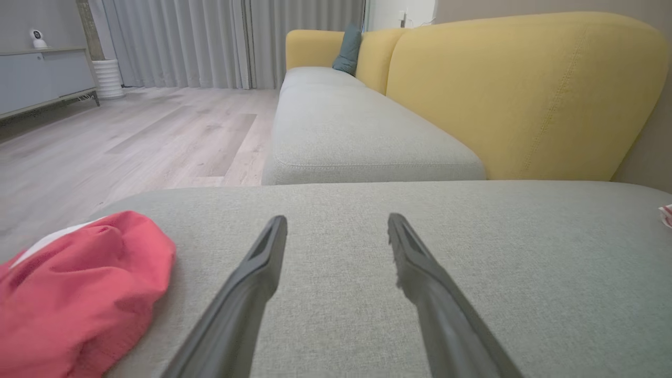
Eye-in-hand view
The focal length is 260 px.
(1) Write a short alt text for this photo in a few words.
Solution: Gripper over a grey and yellow sofa
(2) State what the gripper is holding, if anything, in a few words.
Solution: Nothing, it's empty
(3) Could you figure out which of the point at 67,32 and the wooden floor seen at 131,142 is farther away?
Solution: The point at 67,32
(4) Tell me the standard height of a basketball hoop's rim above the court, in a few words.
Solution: 10 feet (about 3.05 m)
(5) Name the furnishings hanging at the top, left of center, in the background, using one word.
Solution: Curtains
